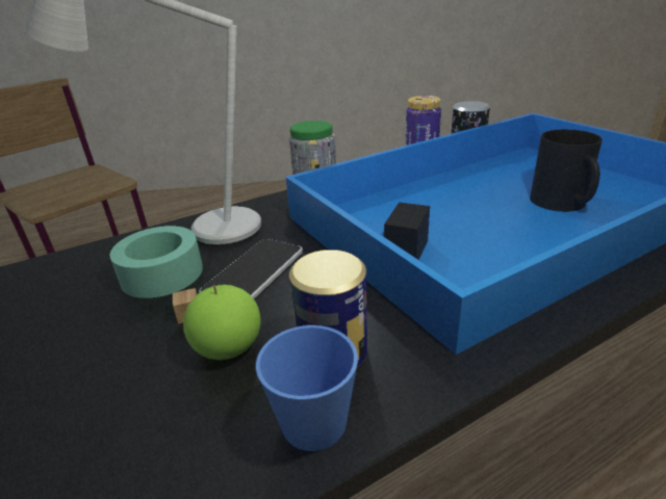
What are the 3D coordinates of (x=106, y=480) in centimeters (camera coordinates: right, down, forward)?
(-18.8, 19.2, 37.5)

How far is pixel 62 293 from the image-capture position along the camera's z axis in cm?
61.7

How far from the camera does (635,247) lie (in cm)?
59.7

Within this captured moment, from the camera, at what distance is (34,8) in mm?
575

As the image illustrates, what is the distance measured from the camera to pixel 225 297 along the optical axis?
1.521 feet

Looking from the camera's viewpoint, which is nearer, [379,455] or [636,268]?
[379,455]

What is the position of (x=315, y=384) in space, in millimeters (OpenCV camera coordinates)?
(-16, 128, 429)

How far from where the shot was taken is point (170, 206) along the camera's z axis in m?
2.80

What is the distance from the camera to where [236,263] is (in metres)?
0.64

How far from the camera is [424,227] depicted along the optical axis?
0.63 metres

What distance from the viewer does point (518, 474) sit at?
1191mm

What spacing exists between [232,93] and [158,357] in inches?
14.50

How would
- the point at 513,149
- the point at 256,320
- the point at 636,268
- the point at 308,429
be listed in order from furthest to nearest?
1. the point at 513,149
2. the point at 636,268
3. the point at 256,320
4. the point at 308,429

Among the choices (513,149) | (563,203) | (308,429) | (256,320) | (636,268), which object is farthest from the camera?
(513,149)

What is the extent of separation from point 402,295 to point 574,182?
1.247 feet

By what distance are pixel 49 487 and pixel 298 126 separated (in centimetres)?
61.5

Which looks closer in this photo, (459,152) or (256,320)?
(256,320)

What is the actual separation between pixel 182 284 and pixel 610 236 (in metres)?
0.55

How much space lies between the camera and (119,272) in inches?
23.25

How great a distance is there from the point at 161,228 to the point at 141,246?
1.57 inches

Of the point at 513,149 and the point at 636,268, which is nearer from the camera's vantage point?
the point at 636,268

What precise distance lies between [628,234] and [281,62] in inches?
97.97

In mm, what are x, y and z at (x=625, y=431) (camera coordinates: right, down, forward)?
(832, 519, 1282)
